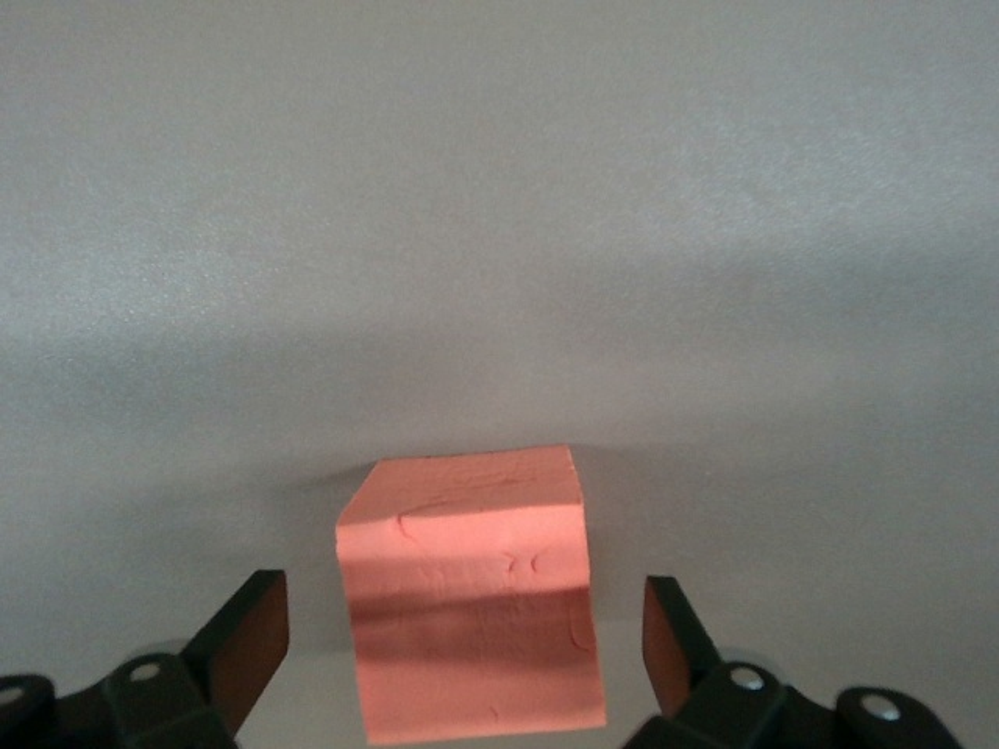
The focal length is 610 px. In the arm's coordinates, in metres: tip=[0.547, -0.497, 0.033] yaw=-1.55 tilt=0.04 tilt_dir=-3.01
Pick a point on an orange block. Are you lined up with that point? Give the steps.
Orange block: at (470, 610)
Going straight down, the gripper lands at: (466, 609)
Gap right in the picture ≈ 0.002 m
Gap up in the picture ≈ 0.011 m
Picture right, in the arm's axes = (cos(yaw), sin(yaw)) = (cos(-1.55), sin(-1.55)) = (0.021, -1.000)
Picture up, in the arm's axes = (-sin(yaw), cos(yaw)) = (1.000, 0.021)
Move = gap right * picture right + gap up * picture up = 0.002 * (0.021, -1.000) + 0.011 * (1.000, 0.021) = (0.011, -0.002) m
New position = tip + move = (0.547, -0.497) + (0.011, -0.002) = (0.558, -0.499) m
Length of the move = sqrt(0.011^2 + (-0.002)^2) = 0.011 m
Lined up (within 0.02 m)? 0.011 < 0.02, so yes
